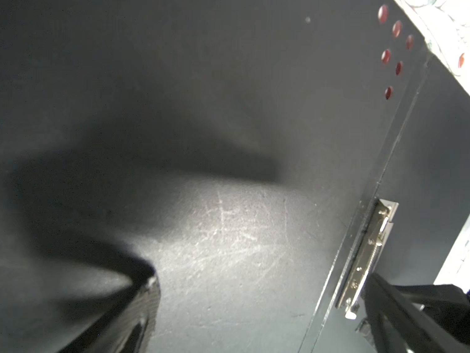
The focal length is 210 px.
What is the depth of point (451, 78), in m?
0.168
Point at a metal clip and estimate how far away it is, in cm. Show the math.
Pixel: (380, 224)
Edge pixels: (345, 312), (390, 201)
Size in pixels = √((390 − 345)² + (312 − 201)²) = 120 px
True size ≈ 10.4 cm
Distance from the camera = focal length × true size / size in pixels = 210 × 10.4 / 120 = 18.2 cm
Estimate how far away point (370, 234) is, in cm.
17.1
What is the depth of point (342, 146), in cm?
12.6
